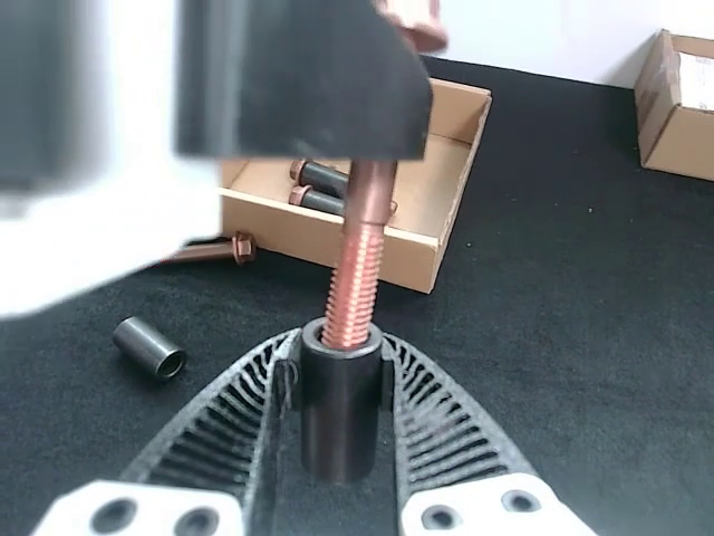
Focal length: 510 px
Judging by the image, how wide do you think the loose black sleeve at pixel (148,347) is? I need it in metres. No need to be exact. The loose black sleeve at pixel (148,347) has a width of 0.02 metres.
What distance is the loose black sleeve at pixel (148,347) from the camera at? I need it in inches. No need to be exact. The z-distance from the camera to the loose black sleeve at pixel (148,347) is 10 inches.
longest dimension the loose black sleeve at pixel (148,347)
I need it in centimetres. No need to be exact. The true length of the loose black sleeve at pixel (148,347), not its pixel size, is 4 centimetres.
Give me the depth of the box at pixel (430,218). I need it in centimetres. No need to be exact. The box at pixel (430,218) sits 33 centimetres from the camera.
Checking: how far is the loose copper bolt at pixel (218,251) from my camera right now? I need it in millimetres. In this image, the depth of the loose copper bolt at pixel (218,251) is roughly 301 millimetres.
